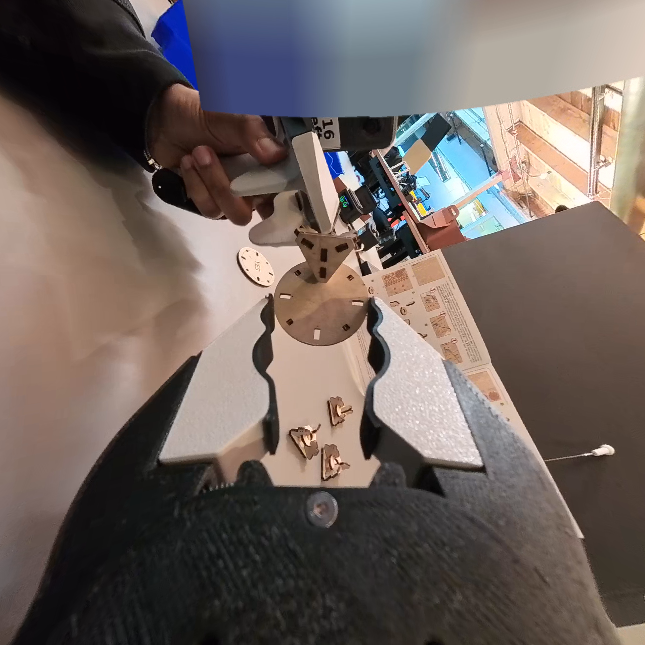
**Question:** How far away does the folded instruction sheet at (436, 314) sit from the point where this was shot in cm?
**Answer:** approximately 37.7 cm

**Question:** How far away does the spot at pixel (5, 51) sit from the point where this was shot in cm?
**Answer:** approximately 18.3 cm

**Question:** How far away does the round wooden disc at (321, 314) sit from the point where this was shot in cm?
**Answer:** approximately 14.8 cm

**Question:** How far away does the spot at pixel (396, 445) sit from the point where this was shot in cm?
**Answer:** approximately 6.7 cm

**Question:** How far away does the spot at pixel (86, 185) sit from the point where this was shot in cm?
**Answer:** approximately 20.3 cm

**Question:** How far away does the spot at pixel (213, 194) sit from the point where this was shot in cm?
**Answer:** approximately 20.3 cm

